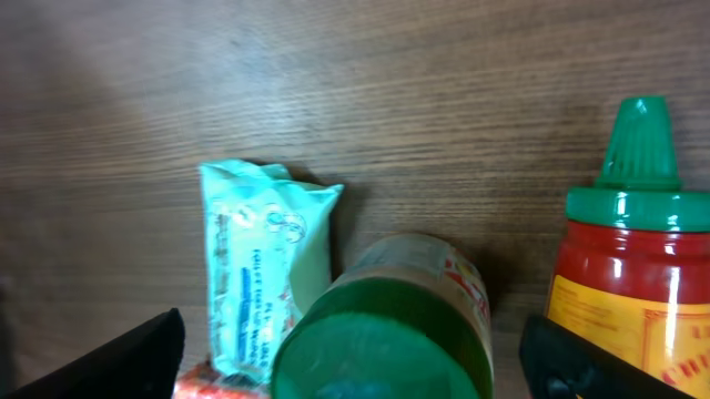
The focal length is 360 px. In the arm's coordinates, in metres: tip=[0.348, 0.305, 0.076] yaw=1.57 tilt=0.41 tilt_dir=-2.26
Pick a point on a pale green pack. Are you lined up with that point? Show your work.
Pale green pack: pixel (267, 211)
Spot straight below the gripper: (356, 322)
Gap right in the picture ~ -0.060 m
Gap up in the picture ~ 0.016 m
Picture right, in the arm's axes = (cos(yaw), sin(yaw)) = (cos(1.57), sin(1.57)) = (0.001, 1.000)
Picture up, in the arm's axes = (-sin(yaw), cos(yaw)) = (-1.000, 0.001)
Move = gap right * picture right + gap up * picture up = -0.060 * (0.001, 1.000) + 0.016 * (-1.000, 0.001) = (-0.016, -0.060) m
Target = tip + move = (0.348, 0.305) + (-0.016, -0.060) = (0.332, 0.245) m
Distance to move = sqrt((-0.016)**2 + (-0.060)**2) = 0.062 m
Lined up (within 0.02 m)? 0.062 >= 0.02, so no
